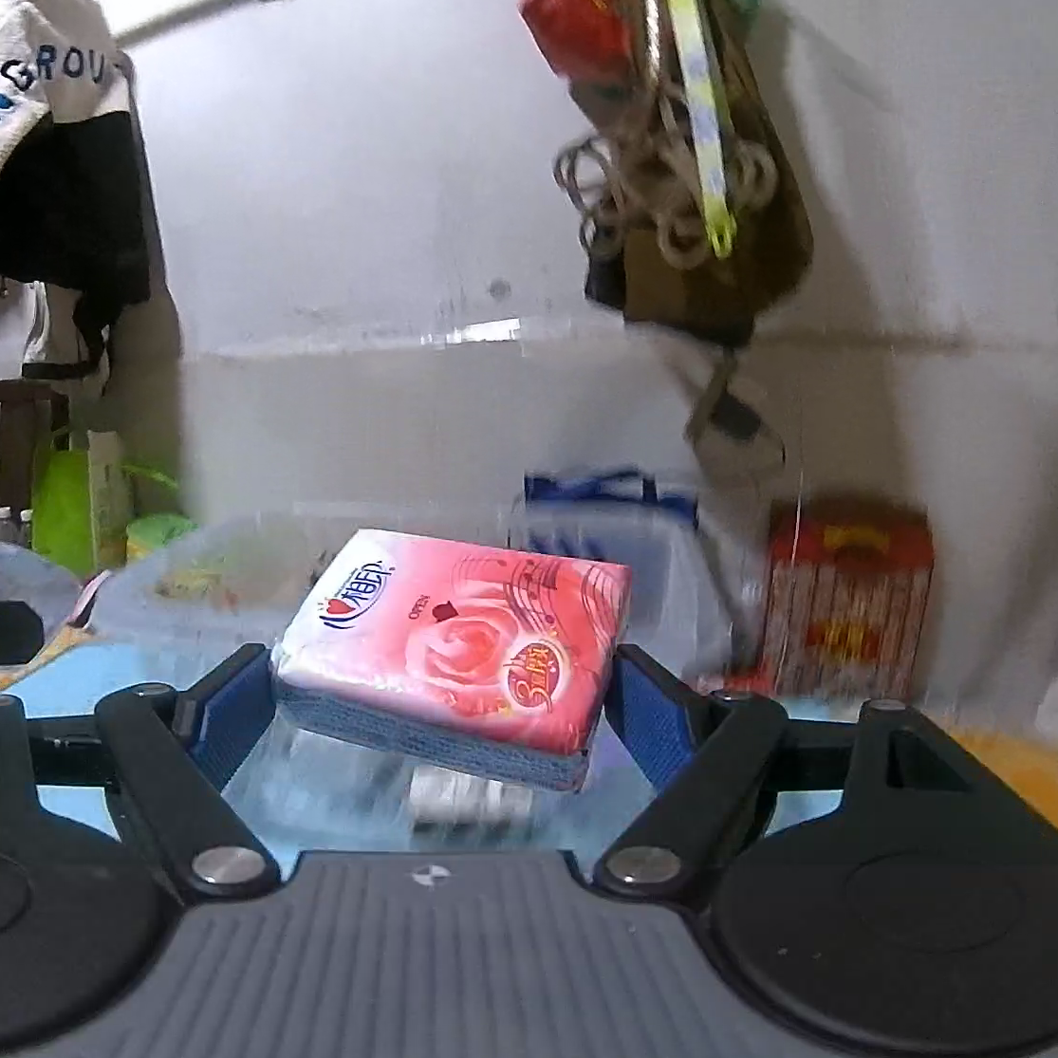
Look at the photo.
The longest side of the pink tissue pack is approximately 6.0cm.
